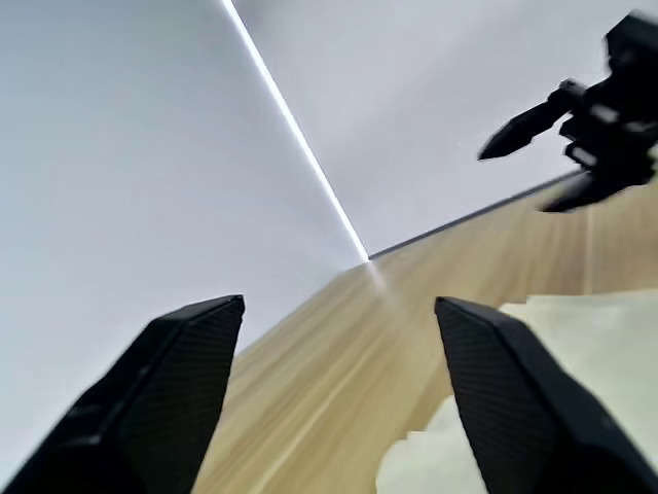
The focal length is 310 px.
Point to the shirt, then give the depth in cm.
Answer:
(607, 355), 24.6 cm

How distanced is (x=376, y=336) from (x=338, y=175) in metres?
0.617

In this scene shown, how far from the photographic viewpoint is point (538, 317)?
333 mm

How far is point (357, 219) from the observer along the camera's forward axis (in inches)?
38.98

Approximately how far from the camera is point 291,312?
84.0 centimetres

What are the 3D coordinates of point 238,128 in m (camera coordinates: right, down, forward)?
(-0.253, -0.369, 0.819)

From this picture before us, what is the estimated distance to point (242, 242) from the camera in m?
0.761

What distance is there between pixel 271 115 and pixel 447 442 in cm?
90.6

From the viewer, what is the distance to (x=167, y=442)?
0.197ft

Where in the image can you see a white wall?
[154, 154]

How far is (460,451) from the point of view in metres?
0.239

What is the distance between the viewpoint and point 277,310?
0.795m

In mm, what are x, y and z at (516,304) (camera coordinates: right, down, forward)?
(219, 43, 374)

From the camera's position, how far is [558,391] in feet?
0.178

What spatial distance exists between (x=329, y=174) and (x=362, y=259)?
0.290 meters

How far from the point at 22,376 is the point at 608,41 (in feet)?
2.505

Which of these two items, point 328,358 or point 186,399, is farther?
point 328,358

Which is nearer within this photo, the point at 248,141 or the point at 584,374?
the point at 584,374

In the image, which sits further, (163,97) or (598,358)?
(163,97)
